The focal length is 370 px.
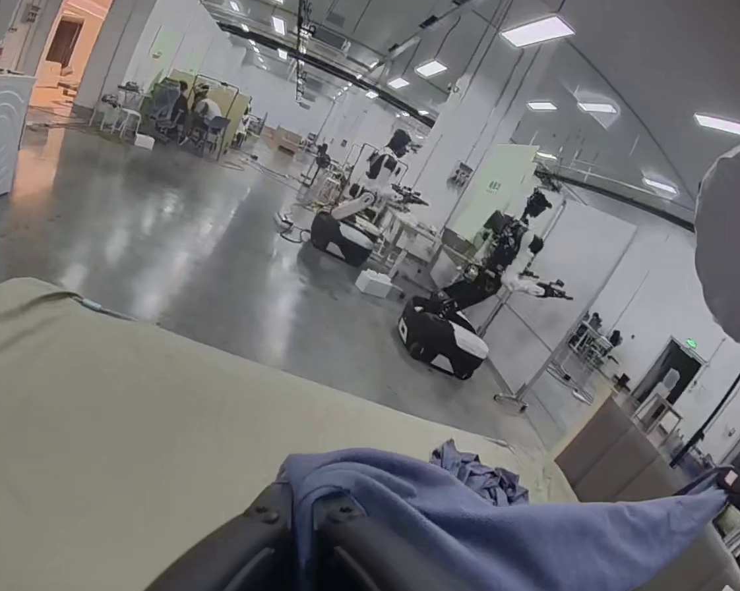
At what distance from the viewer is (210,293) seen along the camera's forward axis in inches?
83.63

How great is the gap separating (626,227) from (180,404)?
320.3 centimetres

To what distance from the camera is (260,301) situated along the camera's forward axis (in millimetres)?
2349

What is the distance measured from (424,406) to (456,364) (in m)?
0.665

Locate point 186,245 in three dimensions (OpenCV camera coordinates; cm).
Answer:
(-134.8, -39.7, 254.1)

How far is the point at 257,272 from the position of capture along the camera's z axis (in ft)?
8.986

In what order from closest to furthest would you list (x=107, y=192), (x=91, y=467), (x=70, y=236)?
(x=91, y=467), (x=70, y=236), (x=107, y=192)

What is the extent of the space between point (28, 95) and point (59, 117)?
14.046 ft

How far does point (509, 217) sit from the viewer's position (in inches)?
104.03

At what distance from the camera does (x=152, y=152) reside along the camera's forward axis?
4.622 meters

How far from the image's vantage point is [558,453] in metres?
1.361

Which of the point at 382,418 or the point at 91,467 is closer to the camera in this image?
the point at 91,467

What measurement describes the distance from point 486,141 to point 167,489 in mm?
6538

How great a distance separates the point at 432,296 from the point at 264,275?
1307 mm

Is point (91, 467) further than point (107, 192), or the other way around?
point (107, 192)

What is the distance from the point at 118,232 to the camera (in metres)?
2.162

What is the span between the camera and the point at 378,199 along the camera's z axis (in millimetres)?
4059

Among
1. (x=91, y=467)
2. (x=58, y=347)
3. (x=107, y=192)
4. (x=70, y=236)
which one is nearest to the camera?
(x=91, y=467)

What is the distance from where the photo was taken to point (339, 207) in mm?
4014

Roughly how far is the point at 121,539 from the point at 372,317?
2756 millimetres

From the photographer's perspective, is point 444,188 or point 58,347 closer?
point 58,347

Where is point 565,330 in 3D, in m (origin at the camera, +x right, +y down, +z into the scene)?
(1.596, 0.249, 2.808)

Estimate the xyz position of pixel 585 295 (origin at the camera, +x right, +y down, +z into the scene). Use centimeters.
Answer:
(174.2, -3.1, 274.6)
